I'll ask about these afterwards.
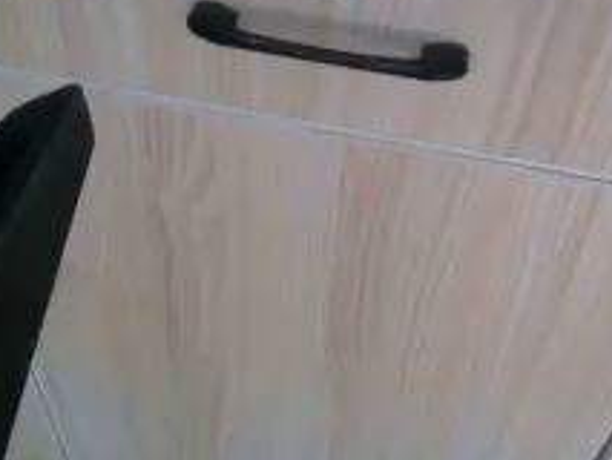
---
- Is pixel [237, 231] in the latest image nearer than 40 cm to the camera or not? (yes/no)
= No.
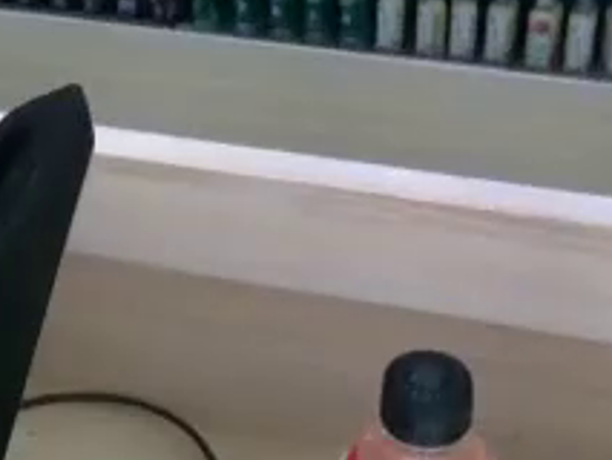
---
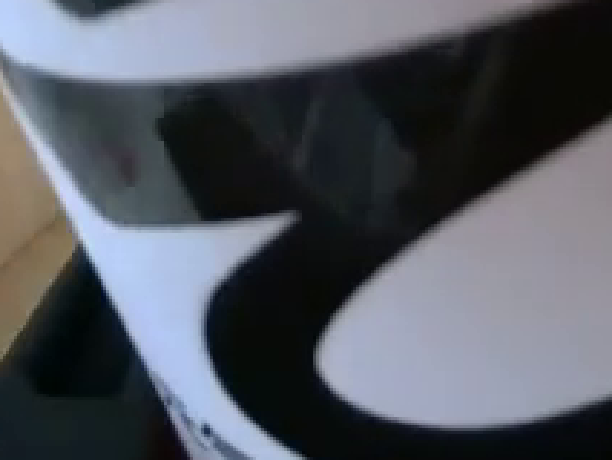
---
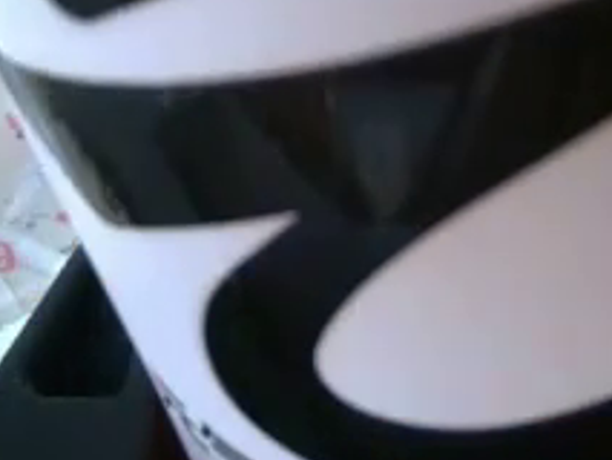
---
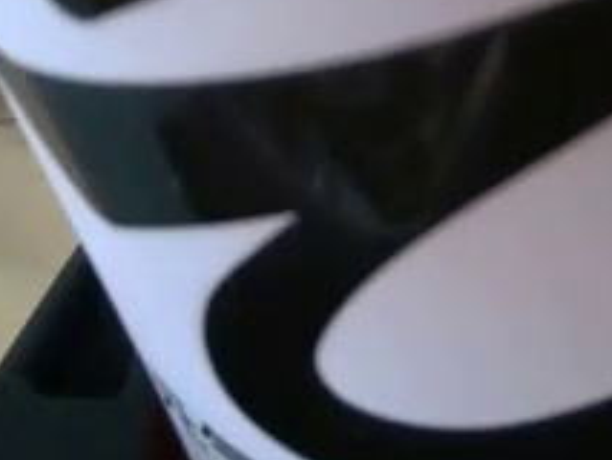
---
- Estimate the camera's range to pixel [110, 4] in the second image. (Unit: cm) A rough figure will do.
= 216
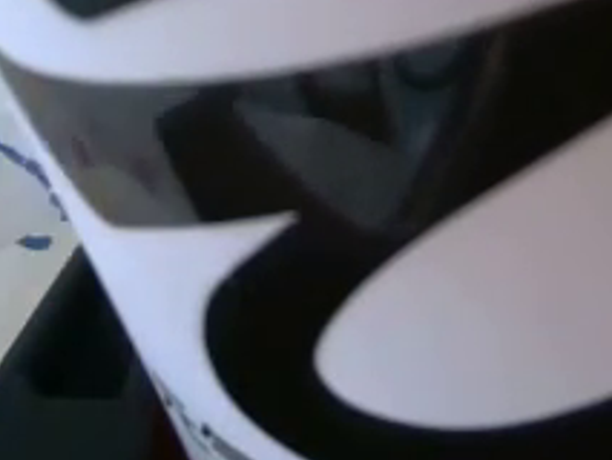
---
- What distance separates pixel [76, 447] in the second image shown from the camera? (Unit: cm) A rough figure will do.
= 51
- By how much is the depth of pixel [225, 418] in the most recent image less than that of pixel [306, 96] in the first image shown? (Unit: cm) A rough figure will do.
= 40
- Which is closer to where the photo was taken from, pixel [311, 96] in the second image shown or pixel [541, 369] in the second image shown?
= pixel [311, 96] in the second image shown
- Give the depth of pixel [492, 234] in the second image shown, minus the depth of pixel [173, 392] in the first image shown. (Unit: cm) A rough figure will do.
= -30
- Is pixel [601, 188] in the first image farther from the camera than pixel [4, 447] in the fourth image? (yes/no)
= Yes.
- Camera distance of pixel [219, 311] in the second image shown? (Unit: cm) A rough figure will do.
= 59
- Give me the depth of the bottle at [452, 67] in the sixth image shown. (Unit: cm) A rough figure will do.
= 4
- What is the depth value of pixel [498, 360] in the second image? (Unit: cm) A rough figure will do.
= 55
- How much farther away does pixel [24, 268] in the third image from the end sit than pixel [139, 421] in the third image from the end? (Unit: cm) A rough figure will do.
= 40
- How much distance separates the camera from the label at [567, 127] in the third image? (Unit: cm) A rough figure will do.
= 4
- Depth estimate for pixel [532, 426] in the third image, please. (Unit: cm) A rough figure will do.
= 6
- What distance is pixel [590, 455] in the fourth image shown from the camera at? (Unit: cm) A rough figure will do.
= 6
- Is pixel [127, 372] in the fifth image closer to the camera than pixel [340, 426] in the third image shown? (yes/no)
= No.
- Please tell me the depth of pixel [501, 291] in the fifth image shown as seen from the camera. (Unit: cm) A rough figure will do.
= 5
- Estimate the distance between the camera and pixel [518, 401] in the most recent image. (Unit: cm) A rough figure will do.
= 6
